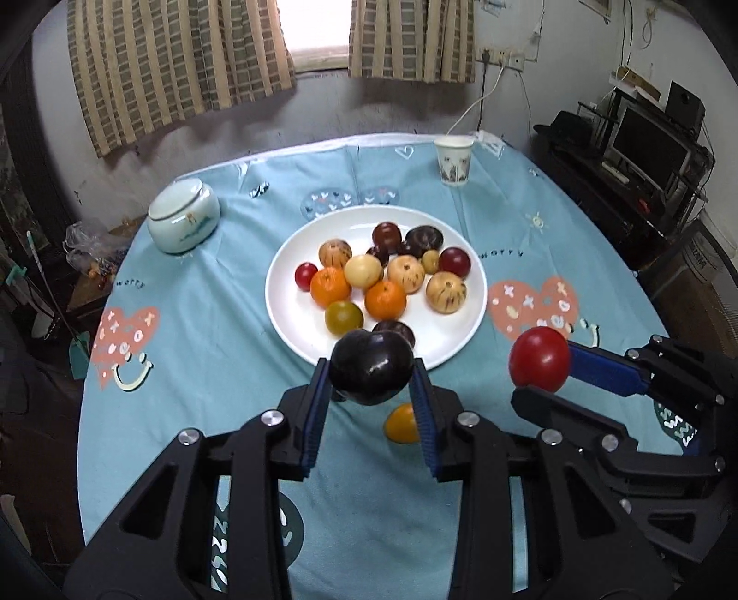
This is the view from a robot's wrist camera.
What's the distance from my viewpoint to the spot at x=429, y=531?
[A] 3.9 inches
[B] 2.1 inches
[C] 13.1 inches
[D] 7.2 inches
[D] 7.2 inches
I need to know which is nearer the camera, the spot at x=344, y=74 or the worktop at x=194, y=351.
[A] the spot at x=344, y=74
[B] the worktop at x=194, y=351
[B] the worktop at x=194, y=351
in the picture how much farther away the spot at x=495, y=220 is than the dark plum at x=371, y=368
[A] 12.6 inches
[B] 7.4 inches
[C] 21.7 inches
[A] 12.6 inches
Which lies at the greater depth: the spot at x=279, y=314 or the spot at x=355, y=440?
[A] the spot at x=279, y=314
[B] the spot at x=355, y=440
[A] the spot at x=279, y=314
